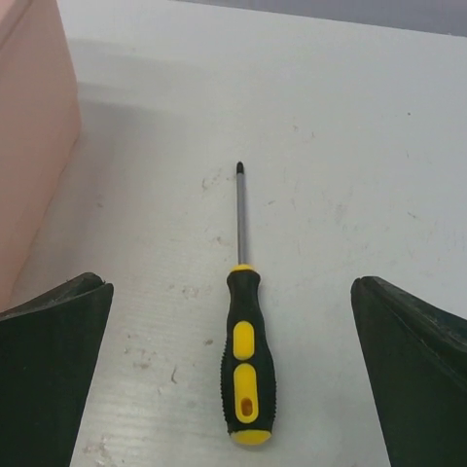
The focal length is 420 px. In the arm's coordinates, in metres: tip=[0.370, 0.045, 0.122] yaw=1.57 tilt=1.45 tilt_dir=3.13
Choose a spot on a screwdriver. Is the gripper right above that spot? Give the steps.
Screwdriver: at (248, 370)
Where the gripper would land: (227, 361)
Offset right in the picture ≈ 0.011 m
Offset up in the picture ≈ -0.005 m
Picture right, in the arm's axes = (cos(yaw), sin(yaw)) = (cos(1.57), sin(1.57)) = (0.001, 1.000)
Picture up, in the arm's axes = (-sin(yaw), cos(yaw)) = (-1.000, 0.001)
Move = offset right · picture right + offset up · picture up = 0.011 · (0.001, 1.000) + (-0.005) · (-1.000, 0.001) = (0.005, 0.011) m
Goal = tip + move = (0.370, 0.045) + (0.005, 0.011) = (0.375, 0.056) m
Length of the move = √(0.005² + 0.011²) = 0.012 m
Lined up (within 0.02 m)? 0.012 < 0.02, so yes
